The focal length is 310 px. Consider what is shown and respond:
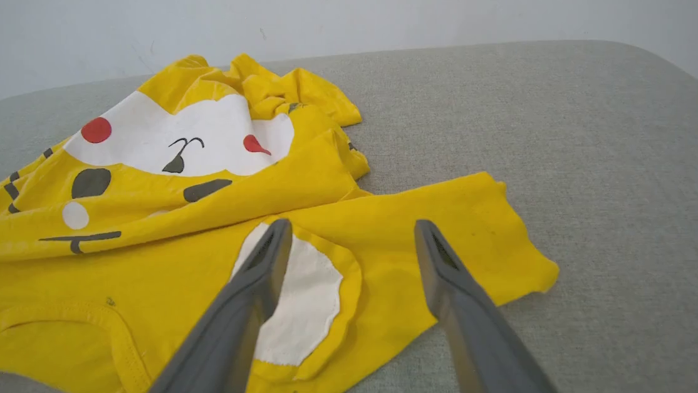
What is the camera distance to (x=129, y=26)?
554 mm

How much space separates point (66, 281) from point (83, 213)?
46 mm

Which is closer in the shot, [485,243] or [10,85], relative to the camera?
[485,243]

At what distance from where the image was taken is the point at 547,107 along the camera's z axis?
0.26 meters

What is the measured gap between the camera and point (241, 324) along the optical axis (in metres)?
0.07

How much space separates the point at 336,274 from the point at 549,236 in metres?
0.12

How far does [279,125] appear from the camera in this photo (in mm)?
229

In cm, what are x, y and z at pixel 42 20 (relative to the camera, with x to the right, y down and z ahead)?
(-58.5, -33.4, 55.7)

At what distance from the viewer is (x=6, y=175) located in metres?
0.27

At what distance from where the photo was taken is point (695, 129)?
0.744 ft

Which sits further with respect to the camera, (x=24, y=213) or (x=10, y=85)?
(x=10, y=85)

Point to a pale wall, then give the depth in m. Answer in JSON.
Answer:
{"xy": [331, 2], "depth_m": 0.497}

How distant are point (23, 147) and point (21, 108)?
0.613ft

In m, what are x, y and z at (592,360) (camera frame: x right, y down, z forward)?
(0.109, 0.074, 0.135)

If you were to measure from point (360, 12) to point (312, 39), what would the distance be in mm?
97

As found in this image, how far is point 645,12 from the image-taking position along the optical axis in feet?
1.50

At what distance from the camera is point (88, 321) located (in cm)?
16.6

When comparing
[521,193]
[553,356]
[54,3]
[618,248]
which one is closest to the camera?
[553,356]
